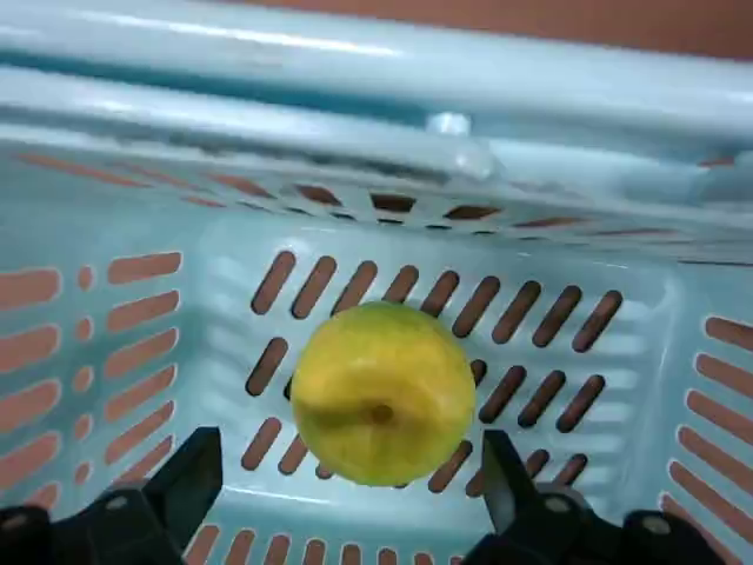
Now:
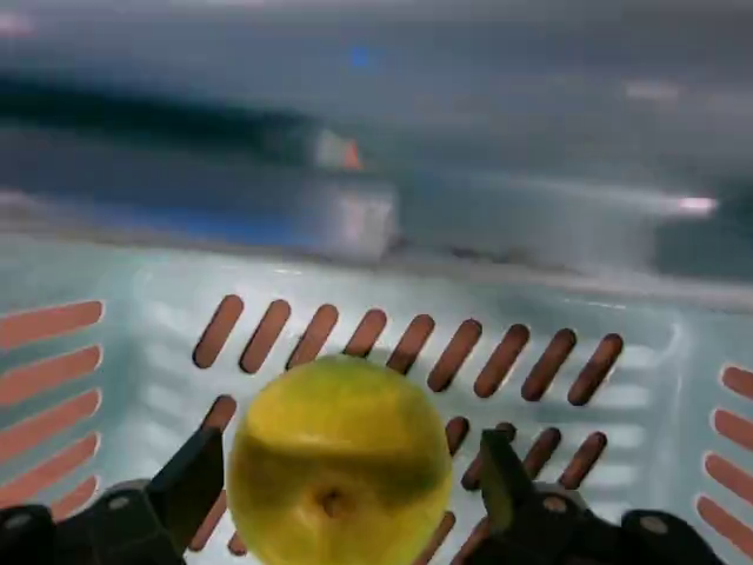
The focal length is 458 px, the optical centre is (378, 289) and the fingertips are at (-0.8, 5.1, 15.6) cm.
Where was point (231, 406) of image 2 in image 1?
[283, 347]
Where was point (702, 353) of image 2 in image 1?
[689, 308]
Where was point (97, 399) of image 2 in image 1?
[175, 336]
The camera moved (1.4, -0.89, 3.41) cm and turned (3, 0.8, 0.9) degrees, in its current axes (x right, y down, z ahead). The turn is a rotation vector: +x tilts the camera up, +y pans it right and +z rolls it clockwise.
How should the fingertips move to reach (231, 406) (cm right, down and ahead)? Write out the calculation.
In image 1: (283, 347)
Lens distortion: small
Without the rotation = (283, 347) rotated by (-3, -0.8, -0.9) degrees = (277, 373)
Shift in x = 277 − 231 = 46 px
Pixels from centre = 277 − 378 = -101 px
Depth = (focal length × move right − pixels from centre × move ahead) / shift = (458 × 1.4 − (-101) × 3.41) / 46 = (641.2 − (-344.41)) / 46 = 985.61 / 46 = 21.4 cm
Right of the camera = (x − centre x) × depth / focal length = (231 − 378) × 21.4 / 458 = -6.9 cm
Down from the camera = (y − centre y) × depth / focal length = (406 − 289) × 21.4 / 458 = 5.5 cm
From the fingertips = (right, down, depth) − fingertips = (-6.9, 5.5, 21.4) − (-0.8, 5.1, 15.6) = (-6.1, 0.4, 5.8) cm
Between the fingers? no
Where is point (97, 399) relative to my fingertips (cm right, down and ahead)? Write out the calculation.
In image 1: (175, 336)
Lens distortion: small
Without the rotation = (175, 336) rotated by (-3, -0.8, -0.9) degrees = (167, 364)
Shift in x = 167 − 97 = 70 px
Pixels from centre = 167 − 378 = -211 px
Depth = (focal length × move right − pixels from centre × move ahead) / shift = (458 × 1.4 − (-211) × 3.41) / 70 = (641.2 − (-719.51)) / 70 = 1360.71 / 70 = 19.4 cm
Right of the camera ≈ -12.1 cm
Down from the camera ≈ 4.7 cm
From the fingertips = (right, down, depth) − fingertips = (-12.1, 4.7, 19.4) − (-0.8, 5.1, 15.6) = (-11.3, -0.4, 3.8) cm
Between the fingers? no
